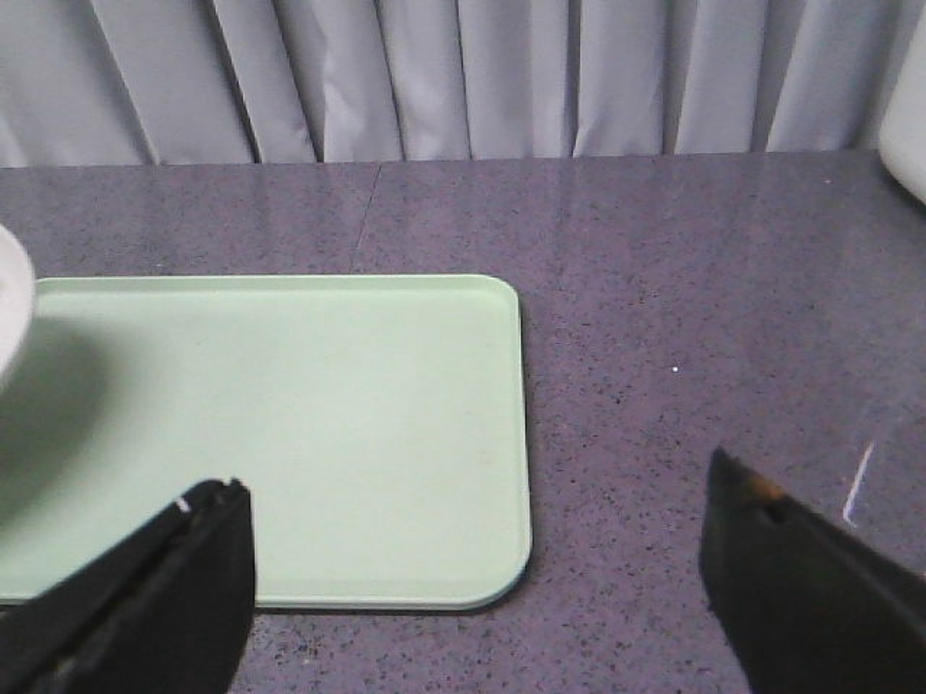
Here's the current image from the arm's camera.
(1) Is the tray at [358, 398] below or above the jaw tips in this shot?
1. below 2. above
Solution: 2.
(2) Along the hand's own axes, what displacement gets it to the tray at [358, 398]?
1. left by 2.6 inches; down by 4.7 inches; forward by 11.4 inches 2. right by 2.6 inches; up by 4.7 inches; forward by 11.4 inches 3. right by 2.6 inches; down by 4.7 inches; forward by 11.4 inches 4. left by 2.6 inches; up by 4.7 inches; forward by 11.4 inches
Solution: 1.
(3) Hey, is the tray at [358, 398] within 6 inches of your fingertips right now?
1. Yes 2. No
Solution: 2.
